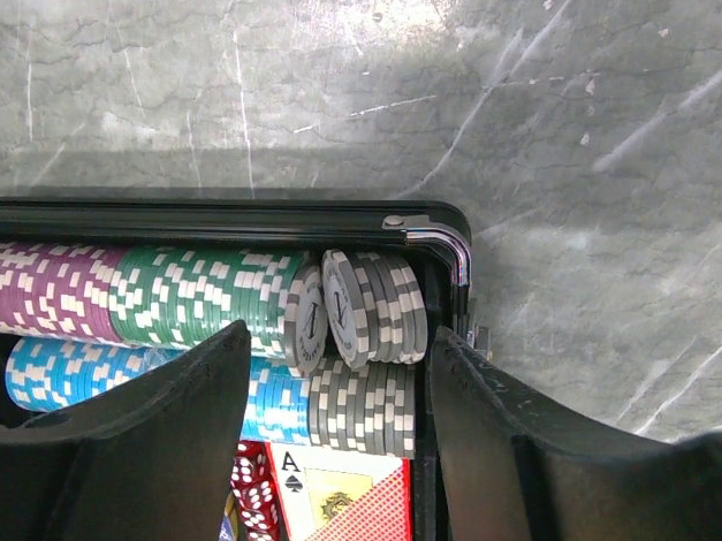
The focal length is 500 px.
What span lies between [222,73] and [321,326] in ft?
0.312

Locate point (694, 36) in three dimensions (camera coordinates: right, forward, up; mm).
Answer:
(94, 140, 66)

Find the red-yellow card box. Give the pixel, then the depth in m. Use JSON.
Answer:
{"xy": [358, 507], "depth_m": 0.232}

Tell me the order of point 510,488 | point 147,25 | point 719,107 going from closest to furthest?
point 510,488, point 719,107, point 147,25

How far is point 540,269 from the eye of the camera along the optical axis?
0.184 meters

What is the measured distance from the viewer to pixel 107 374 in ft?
0.659

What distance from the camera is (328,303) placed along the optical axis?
0.540ft

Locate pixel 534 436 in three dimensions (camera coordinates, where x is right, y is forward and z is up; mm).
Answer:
(24, 68, -23)

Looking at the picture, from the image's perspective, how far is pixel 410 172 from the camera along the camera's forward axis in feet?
0.579

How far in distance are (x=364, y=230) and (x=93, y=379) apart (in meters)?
0.133

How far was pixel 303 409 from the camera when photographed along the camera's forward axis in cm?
18.2

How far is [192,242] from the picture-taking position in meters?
0.183

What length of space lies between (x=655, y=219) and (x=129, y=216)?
18.4 centimetres

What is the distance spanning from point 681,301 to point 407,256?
0.340 feet

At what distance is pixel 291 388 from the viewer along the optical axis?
184 millimetres

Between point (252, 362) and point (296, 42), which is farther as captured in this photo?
point (252, 362)

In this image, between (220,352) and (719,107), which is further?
(719,107)

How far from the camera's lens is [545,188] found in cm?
16.9
